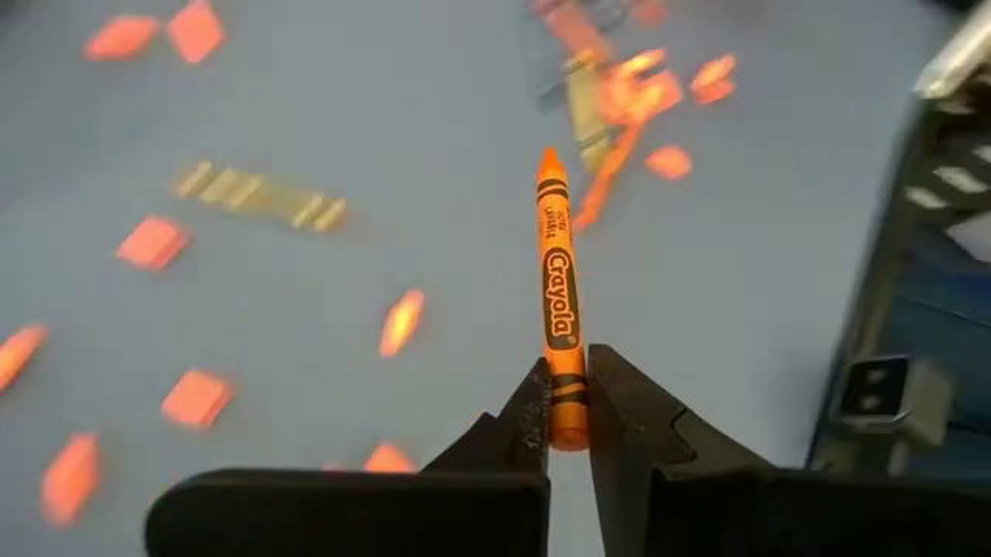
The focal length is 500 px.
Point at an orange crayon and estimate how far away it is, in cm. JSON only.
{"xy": [562, 324], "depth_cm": 10.4}
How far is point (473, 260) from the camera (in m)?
0.294
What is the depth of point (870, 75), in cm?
42.8
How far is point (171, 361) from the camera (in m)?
0.242
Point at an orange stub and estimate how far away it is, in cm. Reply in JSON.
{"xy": [70, 478], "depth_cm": 21.9}
